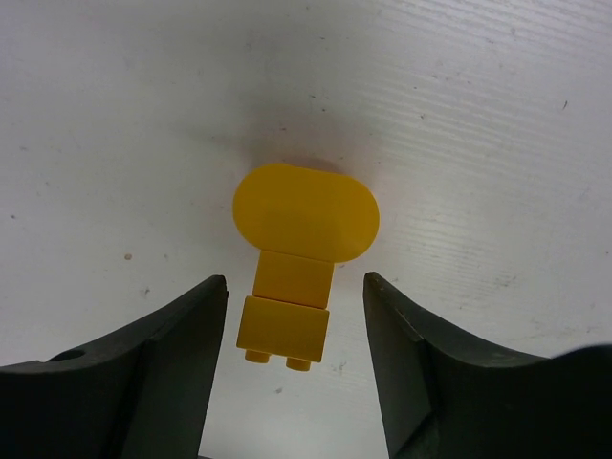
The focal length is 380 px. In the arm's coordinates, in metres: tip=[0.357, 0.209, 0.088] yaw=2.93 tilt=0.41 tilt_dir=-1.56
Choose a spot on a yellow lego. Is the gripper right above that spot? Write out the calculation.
Yellow lego: pixel (301, 253)
Where the gripper would land: (295, 276)
Offset right in the picture: about 0.002 m
Offset up in the picture: about 0.006 m
Picture right, in the arm's axes = (cos(yaw), sin(yaw)) = (cos(2.93), sin(2.93)) = (-0.978, 0.210)
Picture up, in the arm's axes = (-sin(yaw), cos(yaw)) = (-0.210, -0.978)
Move = offset right * picture right + offset up * picture up = 0.002 * (-0.978, 0.210) + 0.006 * (-0.210, -0.978) = (-0.003, -0.005) m
Goal = tip + move = (0.357, 0.209) + (-0.003, -0.005) = (0.354, 0.204) m
Length of the move = sqrt((-0.003)^2 + (-0.005)^2) = 0.006 m
Lined up (within 0.02 m)? 0.006 < 0.02, so yes
